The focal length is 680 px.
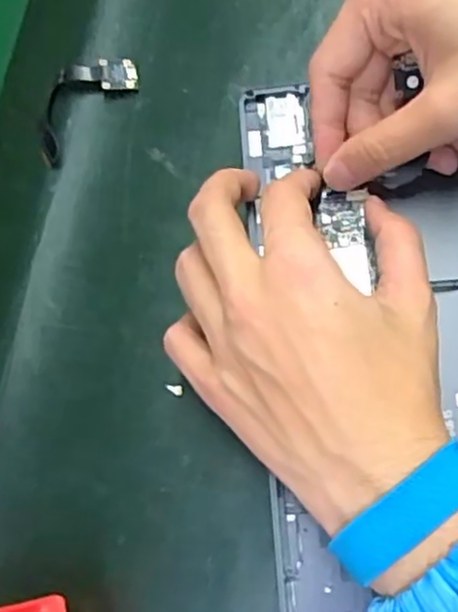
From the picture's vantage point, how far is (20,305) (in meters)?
0.359

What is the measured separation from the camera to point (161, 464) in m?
0.324

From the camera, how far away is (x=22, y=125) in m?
0.397

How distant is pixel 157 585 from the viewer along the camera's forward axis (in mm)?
306

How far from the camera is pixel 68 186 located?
14.86 inches

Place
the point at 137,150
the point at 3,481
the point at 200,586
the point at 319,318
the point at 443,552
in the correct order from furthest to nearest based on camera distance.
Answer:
the point at 137,150 > the point at 3,481 > the point at 200,586 > the point at 319,318 > the point at 443,552

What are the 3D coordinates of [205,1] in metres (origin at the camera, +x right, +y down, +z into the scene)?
(-0.012, -0.178, 0.410)

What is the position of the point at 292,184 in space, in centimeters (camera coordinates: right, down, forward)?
(2.7, -5.0, 28.2)

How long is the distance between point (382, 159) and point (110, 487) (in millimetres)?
194

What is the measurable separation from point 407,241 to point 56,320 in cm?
17.7

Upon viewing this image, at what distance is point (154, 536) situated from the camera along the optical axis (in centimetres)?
31.4

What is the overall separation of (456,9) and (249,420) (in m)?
0.180

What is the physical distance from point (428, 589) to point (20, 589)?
0.629ft

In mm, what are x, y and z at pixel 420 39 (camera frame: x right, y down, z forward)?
(79, -110, 274)

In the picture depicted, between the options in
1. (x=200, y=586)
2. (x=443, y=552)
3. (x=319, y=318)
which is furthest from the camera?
(x=200, y=586)

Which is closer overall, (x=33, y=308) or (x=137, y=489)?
(x=137, y=489)

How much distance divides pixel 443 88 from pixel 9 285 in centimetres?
23.0

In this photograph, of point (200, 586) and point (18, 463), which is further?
point (18, 463)

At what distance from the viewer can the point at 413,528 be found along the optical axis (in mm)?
220

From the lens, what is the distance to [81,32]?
41.3 centimetres

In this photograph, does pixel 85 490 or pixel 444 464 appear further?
pixel 85 490

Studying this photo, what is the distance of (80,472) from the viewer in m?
0.332

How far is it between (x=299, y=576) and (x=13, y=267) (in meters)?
0.209
